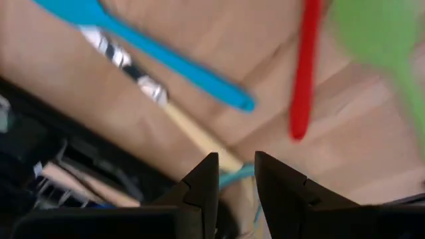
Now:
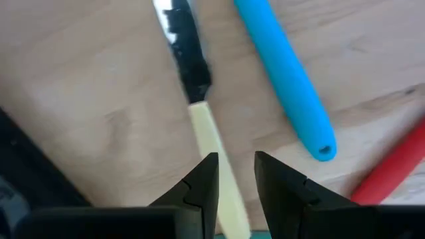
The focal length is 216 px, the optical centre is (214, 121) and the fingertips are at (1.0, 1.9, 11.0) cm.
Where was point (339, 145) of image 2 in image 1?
[257, 98]
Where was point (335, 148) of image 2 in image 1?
[251, 102]
